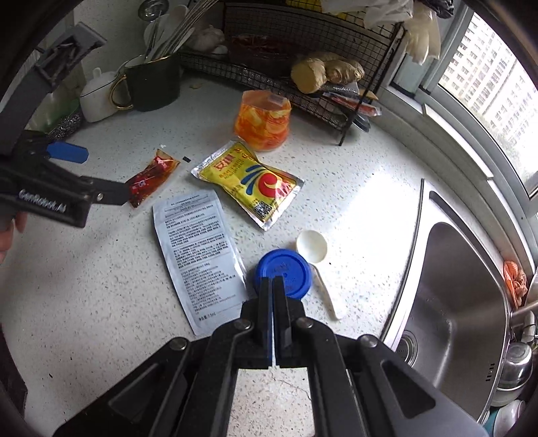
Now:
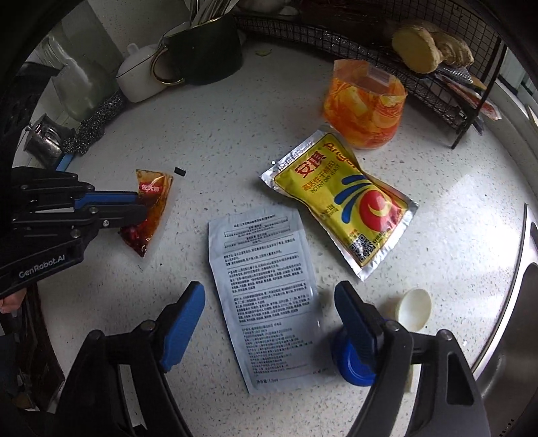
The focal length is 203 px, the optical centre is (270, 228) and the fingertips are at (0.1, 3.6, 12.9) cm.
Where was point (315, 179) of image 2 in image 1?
[227, 171]
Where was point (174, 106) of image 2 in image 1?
[124, 127]
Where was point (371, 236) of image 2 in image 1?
[268, 201]
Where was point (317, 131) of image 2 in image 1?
[229, 141]
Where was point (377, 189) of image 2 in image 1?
[270, 172]
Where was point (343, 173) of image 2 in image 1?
[246, 165]
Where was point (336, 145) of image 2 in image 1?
[242, 149]
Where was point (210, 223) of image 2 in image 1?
[154, 205]
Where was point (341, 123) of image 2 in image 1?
[245, 134]
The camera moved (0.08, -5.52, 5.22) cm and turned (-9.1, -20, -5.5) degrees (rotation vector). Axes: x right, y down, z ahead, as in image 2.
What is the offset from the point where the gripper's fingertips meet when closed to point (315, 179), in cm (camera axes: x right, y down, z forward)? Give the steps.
In image 1: (227, 171)
Lens distortion: small
Corrected for the turn = (227, 171) rotated by (9.1, 20, 5.5) degrees = (306, 134)
Disparity in y = 134 − 179 = -45 px
Pixels from centre = 134 − 228 = -94 px
Depth = (focal length × move down − pixels from centre × move ahead) ÷ disparity = (203 × (-5.52) − (-94) × 5.22) ÷ (-45) = (-1120.56 − (-490.68)) ÷ (-45) = -629.88 ÷ (-45) = 14.0 cm
Right of the camera ≈ 3.3 cm
Down from the camera ≈ -3.5 cm
From the fingertips = (right, down, depth) − fingertips = (3.3, -3.5, 14.0) − (0.1, 3.6, 12.9) = (3.2, -7.1, 1.1) cm
Between the fingers? no
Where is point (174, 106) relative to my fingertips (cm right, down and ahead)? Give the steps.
In image 1: (124, 127)
Lens distortion: too large to triangulate
Depth by eye ≈ 19.8 cm
Right of the camera ≈ -11.9 cm
Down from the camera ≈ -15.2 cm
From the fingertips = (right, down, depth) − fingertips = (-11.9, -15.2, 19.8) − (0.1, 3.6, 12.9) = (-12.0, -18.8, 6.9) cm
Between the fingers? no
